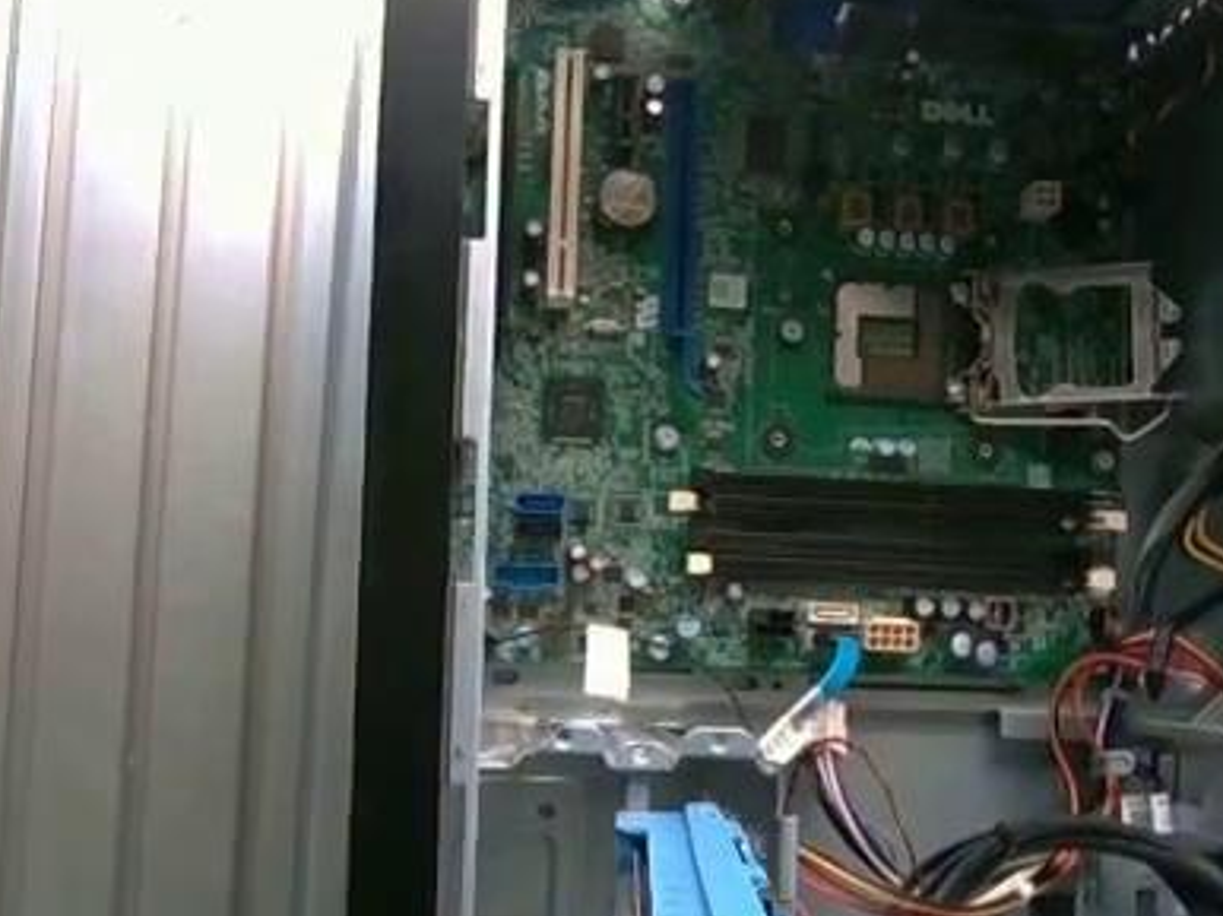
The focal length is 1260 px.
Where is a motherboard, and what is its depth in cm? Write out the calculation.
Location: (838, 340)
Edge pixels: (818, 659), (847, 45)
Apparent span = sqrt((847 - 818)^2 + (659 - 45)^2) = 615 px
True span: about 22.0 cm
Depth = focal length * true span / apparent span = 1260 * 22.0 / 615 = 45.1 cm
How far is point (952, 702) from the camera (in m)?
0.456
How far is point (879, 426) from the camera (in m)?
0.448
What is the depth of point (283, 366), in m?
0.445
